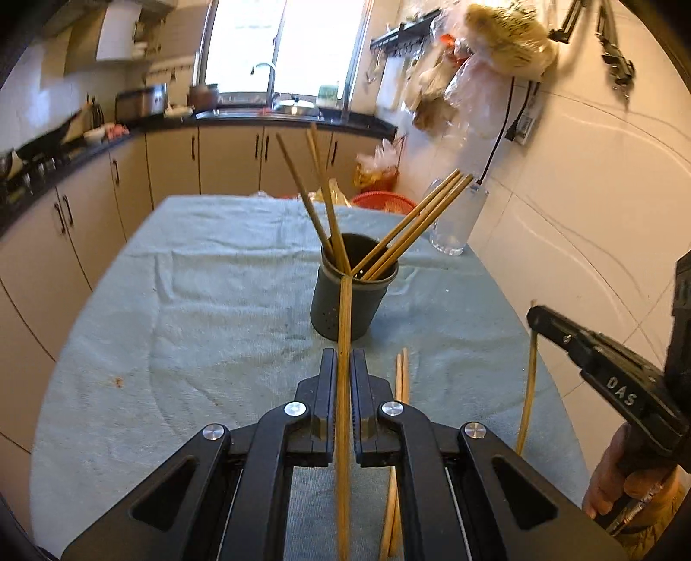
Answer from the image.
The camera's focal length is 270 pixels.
### how much further is the surface at (445, 289) than the surface at (207, 324) from the cam
[inches]
5.6 in.

### Does the surface at (273, 111) lie beyond 20 in of the camera? True or false?
True.

### Could you figure out which of the surface at (296, 420) and the surface at (159, 219) is farther away?
The surface at (159, 219).

### Given 70 in, is the surface at (198, 139) nearer the camera than that? True or false?
True.

### What's the depth of the surface at (171, 109) in this frame? [inches]
41.9 in.

### Not the pixel distance, the real one: how far is the surface at (296, 420) from the surface at (171, 109)? [inches]
71.0 in.

### Report the point-to-point distance between the surface at (445, 289) and the surface at (207, 324). [inches]
14.2 in.

